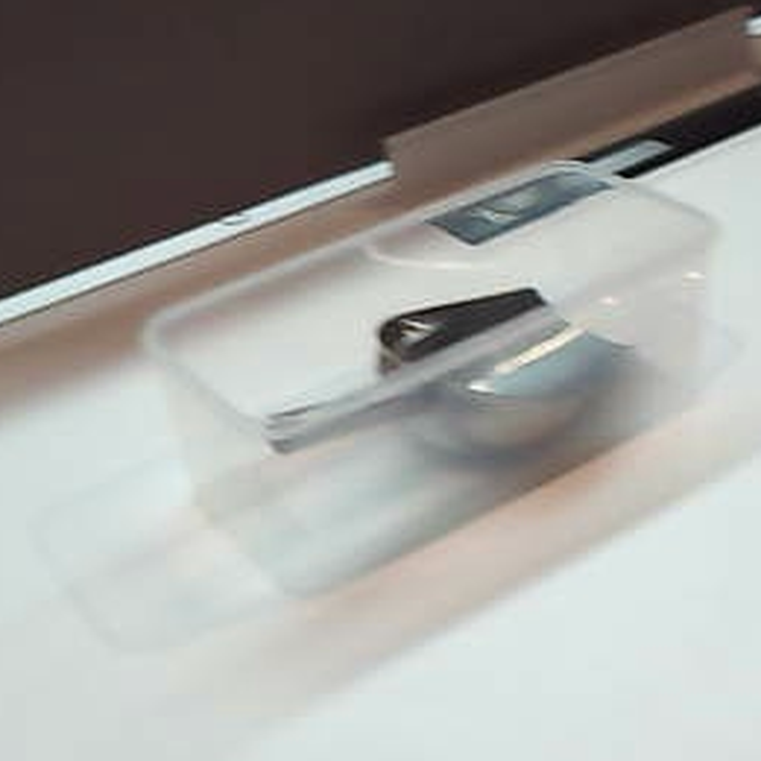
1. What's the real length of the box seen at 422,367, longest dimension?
28.7 cm
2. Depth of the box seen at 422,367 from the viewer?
59.5 cm
